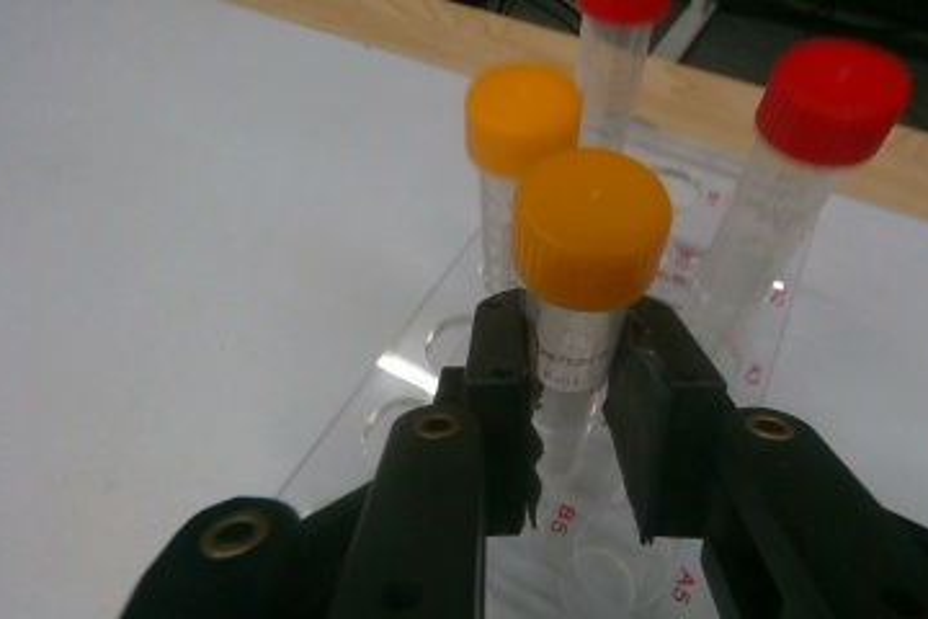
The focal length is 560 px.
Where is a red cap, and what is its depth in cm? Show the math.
Position in the image: (836, 96)
Edge pixels: (771, 75), (890, 126)
Apparent span = √((890 - 771)² + (126 - 75)²) = 129 px
Physical span ≈ 2.0 cm
Depth = focal length × physical span / apparent span = 560 × 2.0 / 129 = 8.7 cm
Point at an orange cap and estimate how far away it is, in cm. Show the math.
Position in the image: (594, 202)
Edge pixels: (592, 150), (592, 310)
Apparent span = 310 - 150 = 160 px
Physical span ≈ 1.8 cm
Depth = focal length × physical span / apparent span = 560 × 1.8 / 160 = 6.3 cm
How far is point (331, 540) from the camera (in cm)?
6.6
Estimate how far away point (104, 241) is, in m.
0.237
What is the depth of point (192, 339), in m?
0.209
